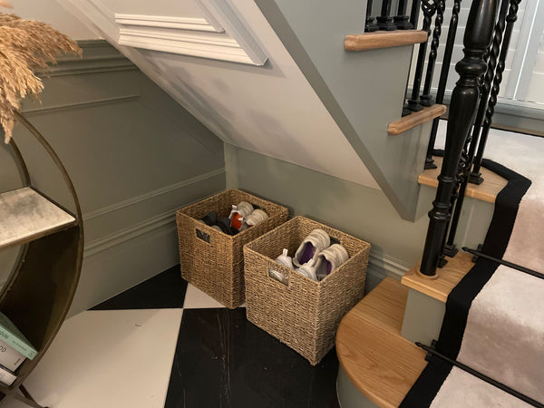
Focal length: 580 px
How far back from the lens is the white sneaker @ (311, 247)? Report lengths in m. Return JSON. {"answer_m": 1.70}
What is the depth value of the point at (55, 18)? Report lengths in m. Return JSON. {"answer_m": 1.52}
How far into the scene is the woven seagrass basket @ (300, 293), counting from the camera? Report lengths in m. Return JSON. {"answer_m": 1.52}
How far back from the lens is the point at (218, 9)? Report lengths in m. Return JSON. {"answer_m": 1.10}
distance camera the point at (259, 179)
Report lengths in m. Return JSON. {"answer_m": 1.96}
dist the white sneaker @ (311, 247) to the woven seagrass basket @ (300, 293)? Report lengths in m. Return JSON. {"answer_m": 0.21}
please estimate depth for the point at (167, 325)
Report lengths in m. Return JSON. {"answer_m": 1.71}
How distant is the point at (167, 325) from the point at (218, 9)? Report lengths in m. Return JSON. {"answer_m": 0.98}
